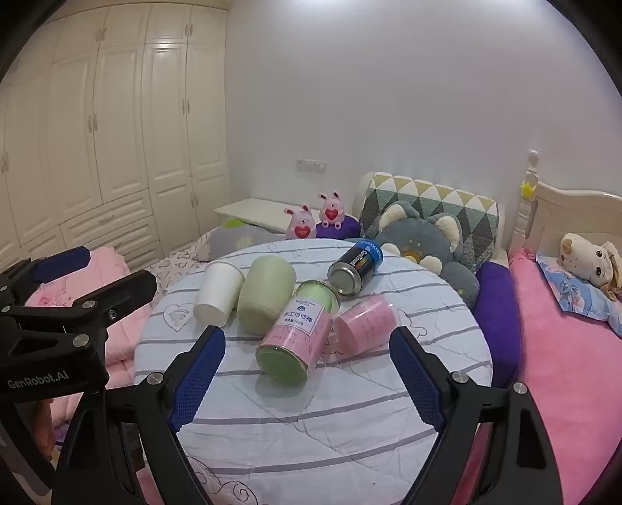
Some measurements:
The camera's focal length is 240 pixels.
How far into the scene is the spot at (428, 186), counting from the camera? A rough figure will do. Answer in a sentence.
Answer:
Measured from the camera, the spot at (428, 186) is 40 inches away.
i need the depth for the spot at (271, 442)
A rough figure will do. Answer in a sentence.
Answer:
The image puts the spot at (271, 442) at a depth of 7 inches.
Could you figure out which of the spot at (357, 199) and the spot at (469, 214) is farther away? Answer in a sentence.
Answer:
In this photo, of the spot at (357, 199) and the spot at (469, 214), the more distant one is the spot at (357, 199).
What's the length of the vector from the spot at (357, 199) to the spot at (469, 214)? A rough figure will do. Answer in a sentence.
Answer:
As the crow flies, the spot at (357, 199) to the spot at (469, 214) is 23 inches.
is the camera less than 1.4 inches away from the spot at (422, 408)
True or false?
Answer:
False.
